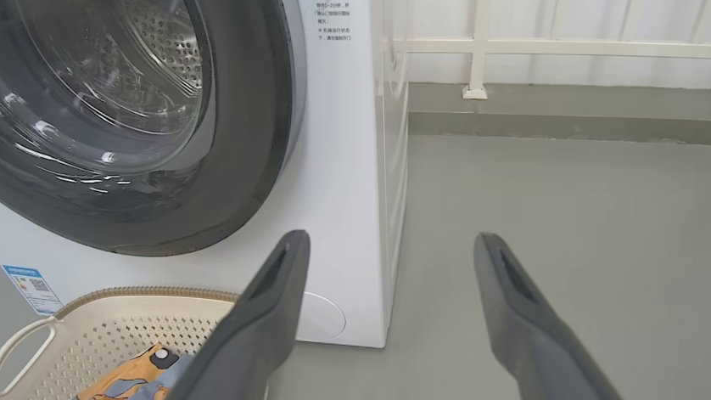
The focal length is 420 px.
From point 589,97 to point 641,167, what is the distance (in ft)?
0.956

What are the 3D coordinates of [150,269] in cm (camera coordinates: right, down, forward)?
(-26.7, 9.0, 56.3)

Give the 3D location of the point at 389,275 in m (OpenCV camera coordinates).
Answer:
(0.046, 0.100, 0.564)

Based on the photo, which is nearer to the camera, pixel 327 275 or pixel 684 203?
pixel 327 275

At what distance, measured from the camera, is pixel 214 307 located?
0.554m

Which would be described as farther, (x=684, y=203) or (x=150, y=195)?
(x=684, y=203)

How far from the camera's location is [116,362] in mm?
593

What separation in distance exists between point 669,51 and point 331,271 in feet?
3.646

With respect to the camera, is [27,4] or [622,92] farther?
[622,92]

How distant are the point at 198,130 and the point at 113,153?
0.161 meters

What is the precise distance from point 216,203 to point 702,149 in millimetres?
1183

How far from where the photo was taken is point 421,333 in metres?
0.621

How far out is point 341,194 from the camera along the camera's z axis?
434 mm

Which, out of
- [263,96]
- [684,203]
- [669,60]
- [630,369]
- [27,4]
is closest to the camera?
[263,96]

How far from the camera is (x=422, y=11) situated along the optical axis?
1.097 m

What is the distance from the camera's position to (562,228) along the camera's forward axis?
791 millimetres

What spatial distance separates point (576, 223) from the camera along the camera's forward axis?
0.801 m

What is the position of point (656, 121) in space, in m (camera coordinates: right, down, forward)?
(0.779, -0.201, 1.022)

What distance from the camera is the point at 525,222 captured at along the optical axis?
0.817 meters

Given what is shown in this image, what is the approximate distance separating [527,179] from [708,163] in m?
0.459

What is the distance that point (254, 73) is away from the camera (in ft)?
1.069

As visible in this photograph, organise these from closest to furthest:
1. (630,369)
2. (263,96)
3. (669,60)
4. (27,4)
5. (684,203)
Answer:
(263,96) < (27,4) < (630,369) < (684,203) < (669,60)

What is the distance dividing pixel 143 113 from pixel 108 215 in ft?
0.391
